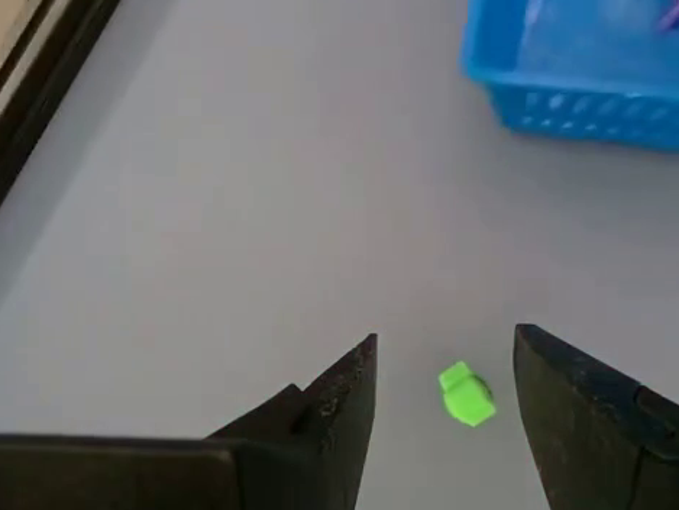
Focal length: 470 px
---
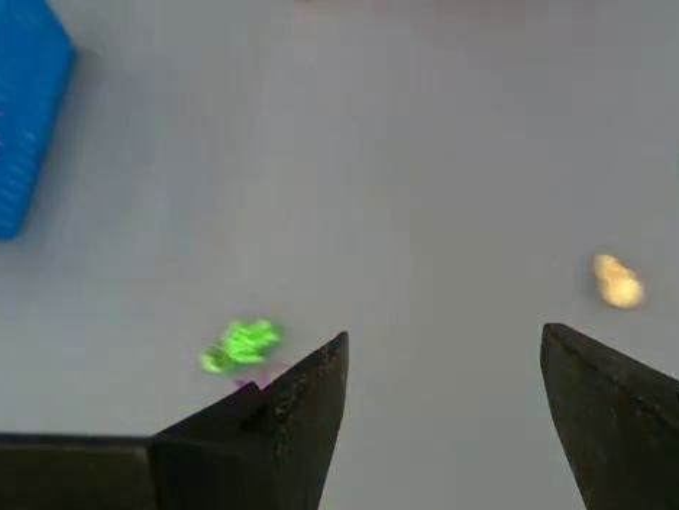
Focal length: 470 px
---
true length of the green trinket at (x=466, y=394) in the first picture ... 2.2 centimeters
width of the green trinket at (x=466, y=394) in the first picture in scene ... 1.5 centimeters
